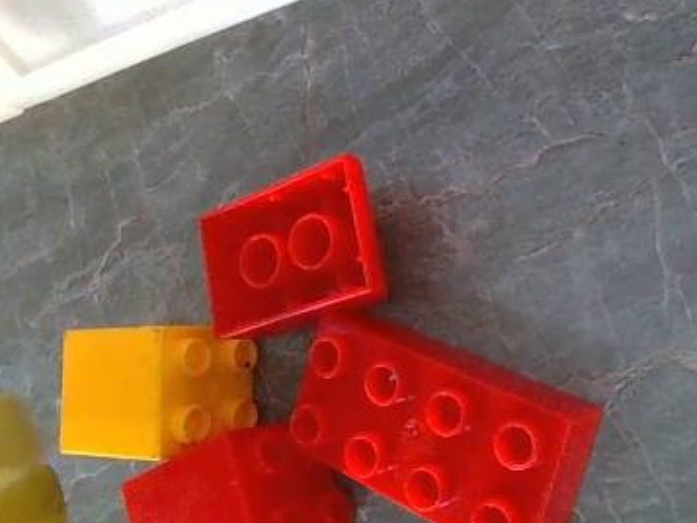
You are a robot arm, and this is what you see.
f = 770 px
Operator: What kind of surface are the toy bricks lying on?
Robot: A grey, veined, stone-like surface
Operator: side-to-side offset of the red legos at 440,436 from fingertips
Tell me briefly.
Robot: 0.2 cm left or so.
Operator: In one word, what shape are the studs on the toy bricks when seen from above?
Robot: Round
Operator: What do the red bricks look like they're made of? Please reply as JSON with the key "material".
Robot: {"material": "plastic"}
